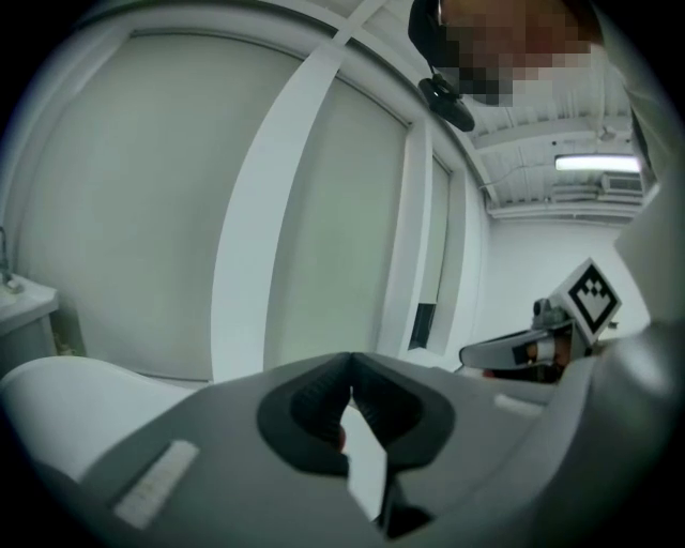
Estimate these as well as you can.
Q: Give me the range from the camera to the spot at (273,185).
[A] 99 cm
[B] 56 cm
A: [B]
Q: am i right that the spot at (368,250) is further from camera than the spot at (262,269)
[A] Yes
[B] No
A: [A]
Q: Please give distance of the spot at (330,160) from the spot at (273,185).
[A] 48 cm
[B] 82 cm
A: [A]
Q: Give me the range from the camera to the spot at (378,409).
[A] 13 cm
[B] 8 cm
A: [B]
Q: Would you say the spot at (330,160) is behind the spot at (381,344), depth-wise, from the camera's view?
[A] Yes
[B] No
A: [B]
